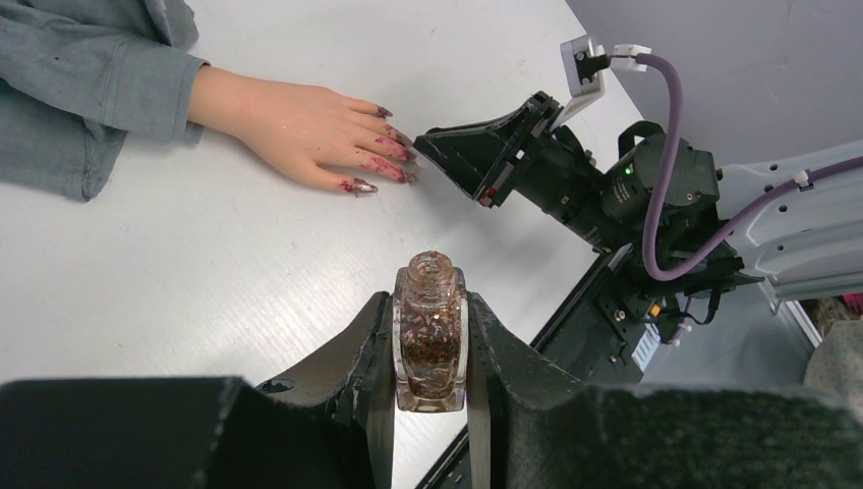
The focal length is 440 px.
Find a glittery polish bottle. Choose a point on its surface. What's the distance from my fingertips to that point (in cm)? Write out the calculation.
Where the fingertips would meet: at (432, 303), depth ≈ 14.9 cm
Glittery polish bottle: at (429, 295), depth ≈ 12.0 cm
Ahead = object depth - fingertip depth = 12.0 - 14.9 = -2.9 cm
Right of the fingertips ≈ 0.0 cm
Down from the fingertips ≈ -0.6 cm
Straight-line distance = sqrt(ahead^2 + right^2 + down^2) = sqrt((-2.9)^2 + 0.0^2 + (-0.6)^2) = 3.0 cm
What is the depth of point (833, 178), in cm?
32.3
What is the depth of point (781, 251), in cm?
40.9
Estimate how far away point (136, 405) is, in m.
0.032
